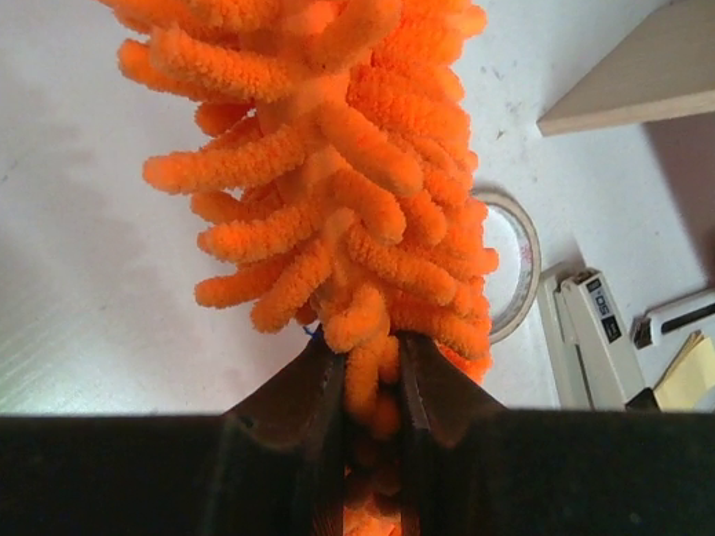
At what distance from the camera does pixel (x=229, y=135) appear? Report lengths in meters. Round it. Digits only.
0.12
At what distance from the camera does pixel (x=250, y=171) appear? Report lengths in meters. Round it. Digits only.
0.10
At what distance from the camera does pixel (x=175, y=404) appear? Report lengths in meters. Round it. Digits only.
0.25
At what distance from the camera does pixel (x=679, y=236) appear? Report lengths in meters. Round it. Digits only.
0.42
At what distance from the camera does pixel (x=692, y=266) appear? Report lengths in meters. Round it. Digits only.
0.43
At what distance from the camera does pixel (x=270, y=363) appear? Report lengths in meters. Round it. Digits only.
0.27
